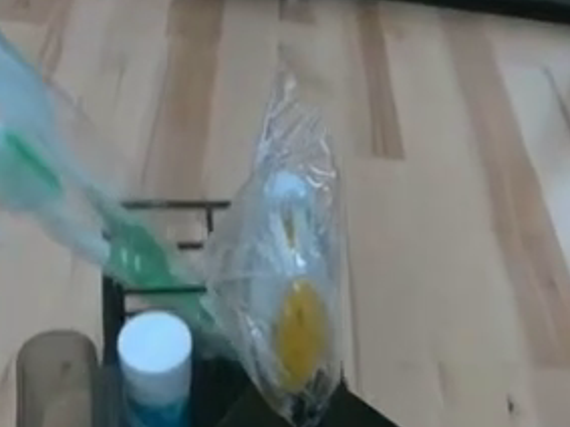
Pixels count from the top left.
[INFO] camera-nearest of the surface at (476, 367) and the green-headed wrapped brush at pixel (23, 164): the green-headed wrapped brush at pixel (23, 164)
